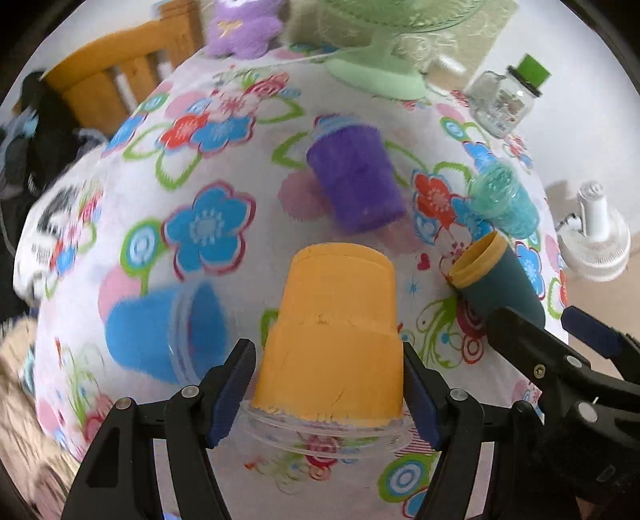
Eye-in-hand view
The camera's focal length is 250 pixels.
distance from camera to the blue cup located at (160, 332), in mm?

It's 103 mm away.

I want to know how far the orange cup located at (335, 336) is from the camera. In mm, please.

The orange cup located at (335, 336) sits about 83 mm away.

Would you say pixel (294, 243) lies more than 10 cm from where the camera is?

yes

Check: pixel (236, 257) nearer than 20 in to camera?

yes

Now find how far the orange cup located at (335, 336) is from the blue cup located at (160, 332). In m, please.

Estimated: 0.090 m.

